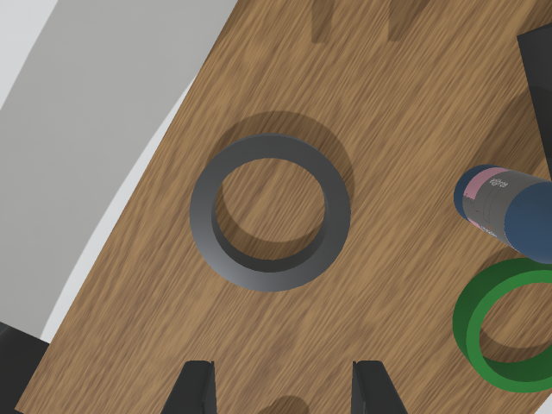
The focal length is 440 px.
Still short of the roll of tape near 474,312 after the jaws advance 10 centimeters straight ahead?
Yes
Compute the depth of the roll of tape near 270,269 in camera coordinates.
About 29.9 centimeters
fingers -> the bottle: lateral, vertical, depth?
12.2 centimeters to the right, 1.3 centimeters up and 13.2 centimeters forward
